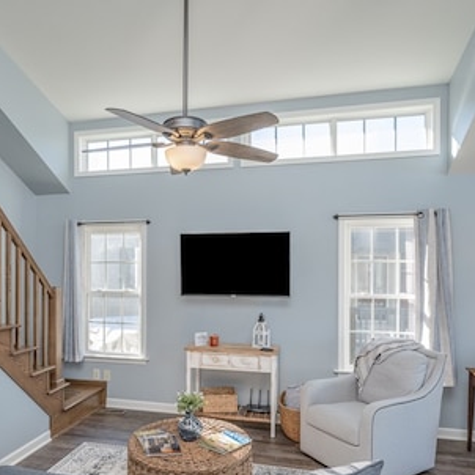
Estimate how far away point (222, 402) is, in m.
4.164
